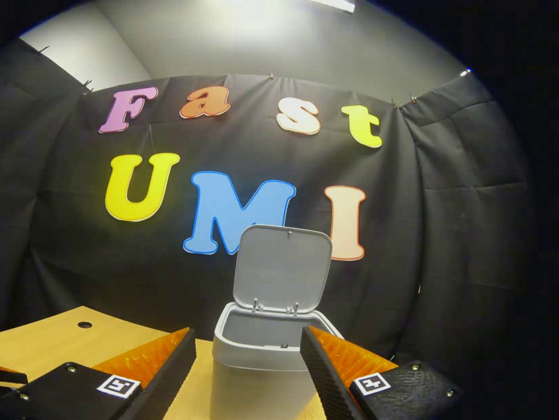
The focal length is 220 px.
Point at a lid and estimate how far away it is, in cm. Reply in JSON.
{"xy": [283, 256], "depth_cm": 43.7}
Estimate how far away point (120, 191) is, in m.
0.689
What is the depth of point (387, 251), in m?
0.705
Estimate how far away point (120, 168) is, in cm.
68.8
